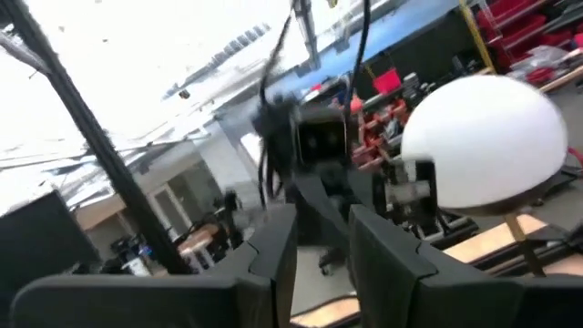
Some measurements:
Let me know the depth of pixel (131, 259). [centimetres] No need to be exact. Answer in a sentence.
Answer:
The camera is separated from pixel (131, 259) by 488 cm.
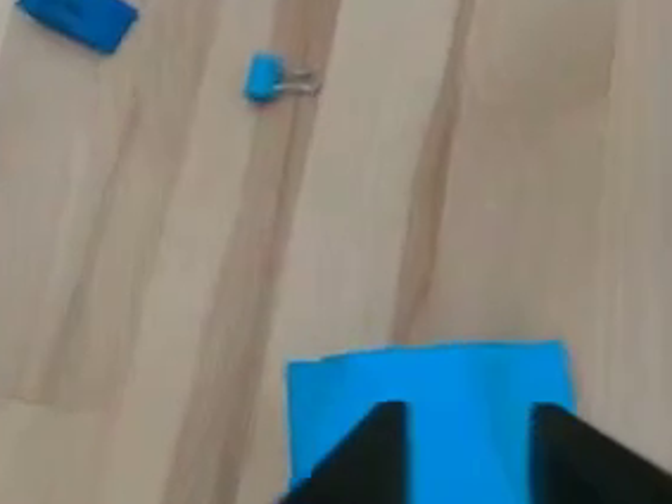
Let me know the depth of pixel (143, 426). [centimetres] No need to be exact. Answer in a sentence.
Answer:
The camera is separated from pixel (143, 426) by 24 cm.
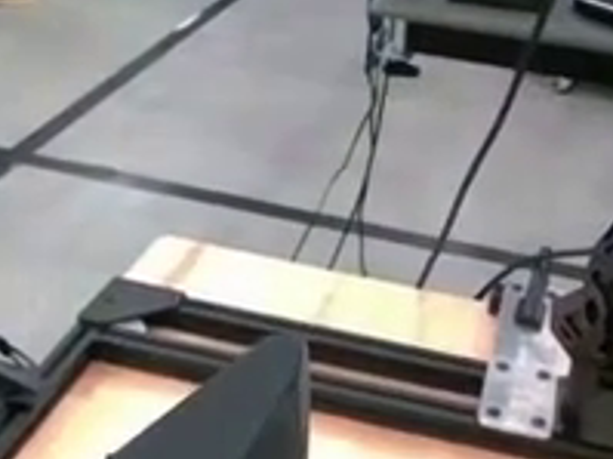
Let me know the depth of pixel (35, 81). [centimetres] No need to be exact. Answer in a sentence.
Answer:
The camera is separated from pixel (35, 81) by 331 cm.
